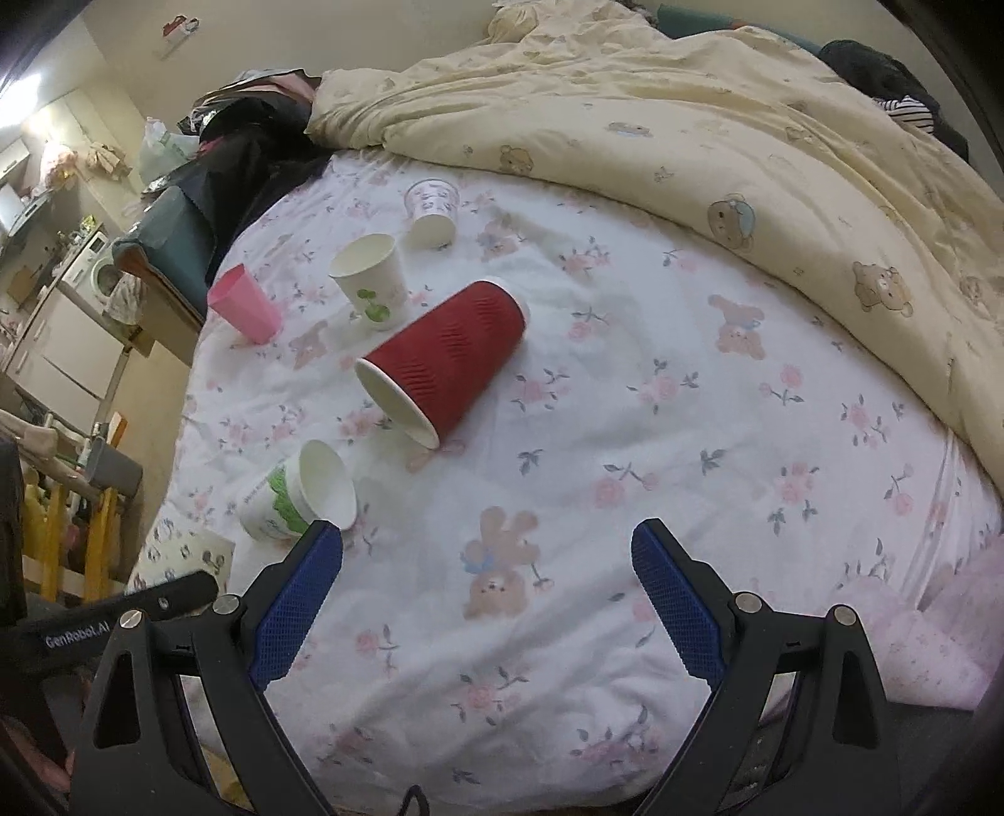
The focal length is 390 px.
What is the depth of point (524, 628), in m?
0.21
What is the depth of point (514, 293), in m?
0.29
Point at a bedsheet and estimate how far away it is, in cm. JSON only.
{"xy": [671, 383], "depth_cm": 26.3}
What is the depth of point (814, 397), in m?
0.21
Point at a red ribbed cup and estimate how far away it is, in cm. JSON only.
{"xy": [430, 372], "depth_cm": 24.8}
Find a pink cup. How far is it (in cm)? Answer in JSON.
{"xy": [235, 299], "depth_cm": 36.1}
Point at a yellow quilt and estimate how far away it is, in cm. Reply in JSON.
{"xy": [730, 134], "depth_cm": 30.5}
